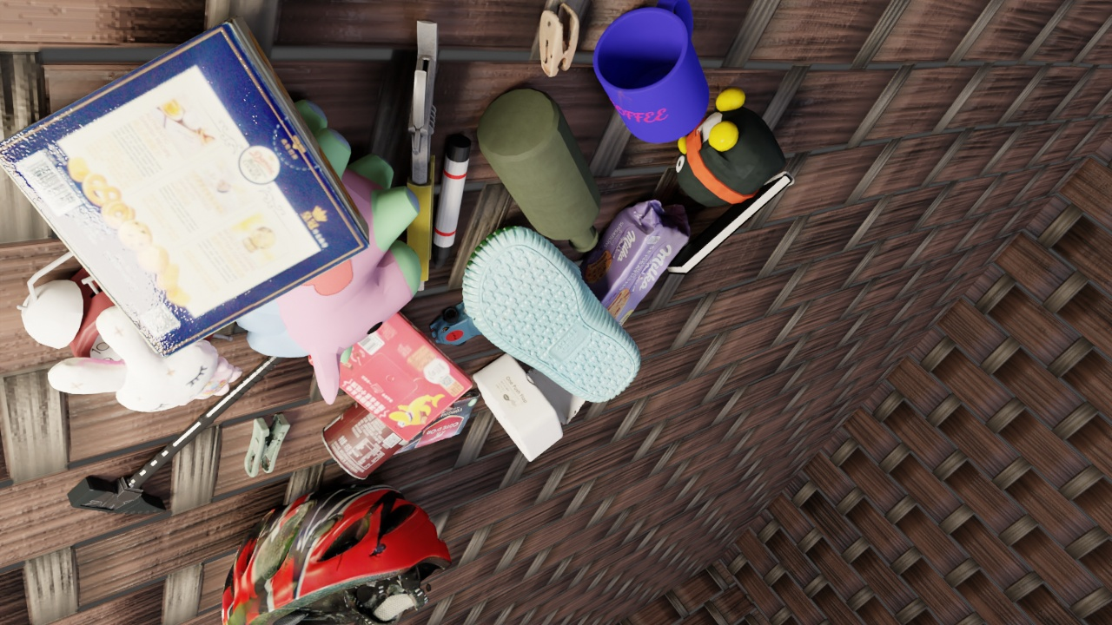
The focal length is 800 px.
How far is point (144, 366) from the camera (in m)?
0.526
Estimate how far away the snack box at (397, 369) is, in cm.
75.6
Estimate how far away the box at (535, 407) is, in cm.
96.5
